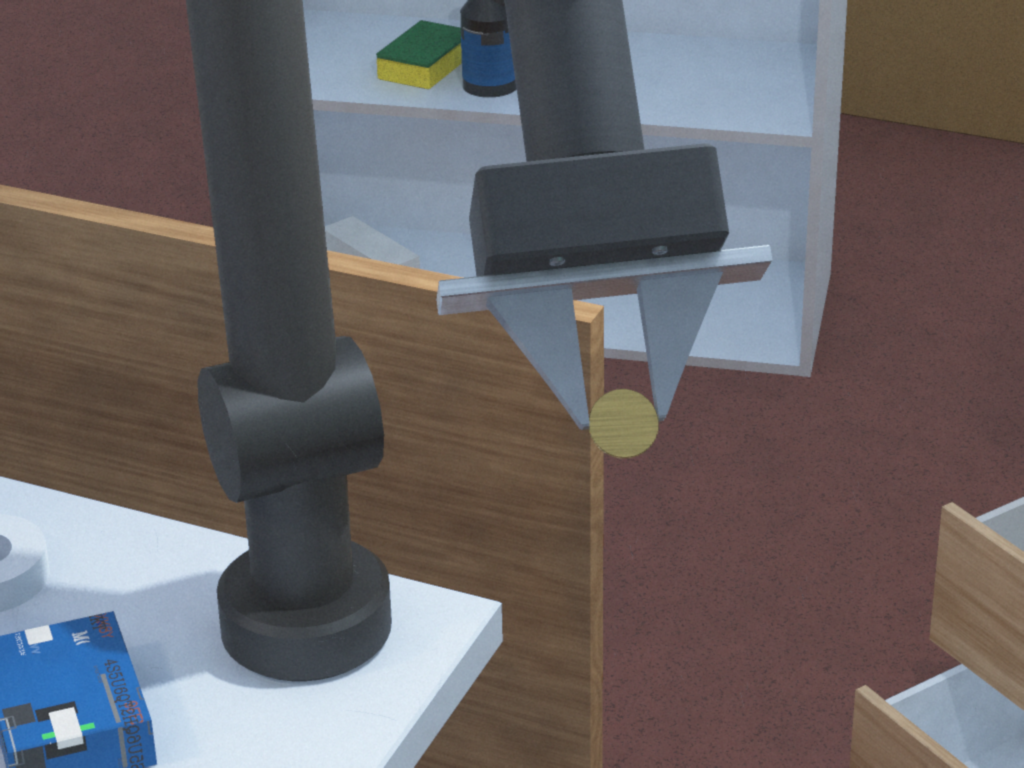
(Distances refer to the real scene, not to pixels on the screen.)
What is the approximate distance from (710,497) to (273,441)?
1.573 meters

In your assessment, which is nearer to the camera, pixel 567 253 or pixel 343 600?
pixel 567 253

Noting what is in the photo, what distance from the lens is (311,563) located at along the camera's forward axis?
3.992 feet

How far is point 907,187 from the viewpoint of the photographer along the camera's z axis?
333.0 centimetres

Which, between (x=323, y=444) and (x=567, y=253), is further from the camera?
(x=323, y=444)

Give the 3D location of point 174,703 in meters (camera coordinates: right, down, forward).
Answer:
(-0.173, 0.164, 1.223)

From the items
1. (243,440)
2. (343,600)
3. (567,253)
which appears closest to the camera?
(567,253)

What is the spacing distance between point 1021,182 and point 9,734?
242.2 cm

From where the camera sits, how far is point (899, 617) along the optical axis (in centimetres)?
250.2

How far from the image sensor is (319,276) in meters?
1.152

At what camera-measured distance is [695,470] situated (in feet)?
8.996

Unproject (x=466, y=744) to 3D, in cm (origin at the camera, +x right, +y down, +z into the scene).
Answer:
(-2.9, 22.8, 150.8)

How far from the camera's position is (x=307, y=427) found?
1168 millimetres

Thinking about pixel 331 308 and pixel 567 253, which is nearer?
pixel 567 253

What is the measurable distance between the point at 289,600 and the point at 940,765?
0.996m

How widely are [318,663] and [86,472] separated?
356 millimetres

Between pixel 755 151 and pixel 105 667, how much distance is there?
197.6 cm

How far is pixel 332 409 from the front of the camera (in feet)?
3.846

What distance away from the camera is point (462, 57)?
284.6 centimetres

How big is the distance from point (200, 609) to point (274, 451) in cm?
16.2

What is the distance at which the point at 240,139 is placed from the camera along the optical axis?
1105mm

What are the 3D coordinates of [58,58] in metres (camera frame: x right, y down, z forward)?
(-0.712, -0.511, 3.753)

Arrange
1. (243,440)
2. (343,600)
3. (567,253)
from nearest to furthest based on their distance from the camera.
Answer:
(567,253)
(243,440)
(343,600)
